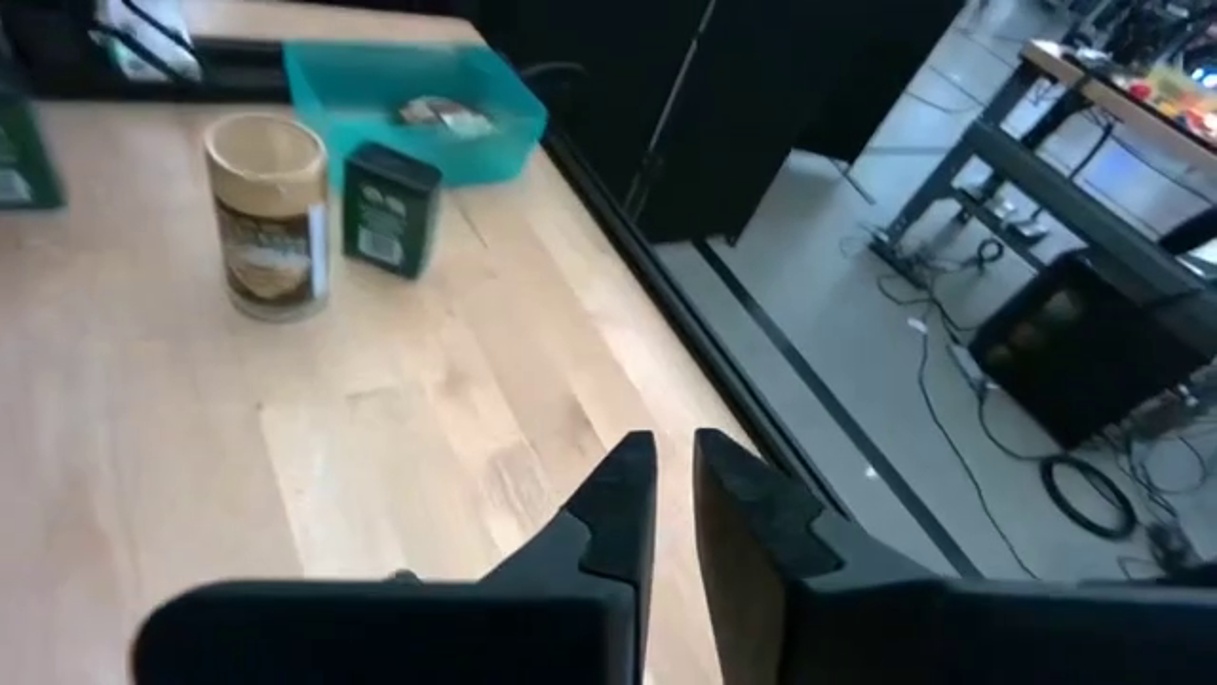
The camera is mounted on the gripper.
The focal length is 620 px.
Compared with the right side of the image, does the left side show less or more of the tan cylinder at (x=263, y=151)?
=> more
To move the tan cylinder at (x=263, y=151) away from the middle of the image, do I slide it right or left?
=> left
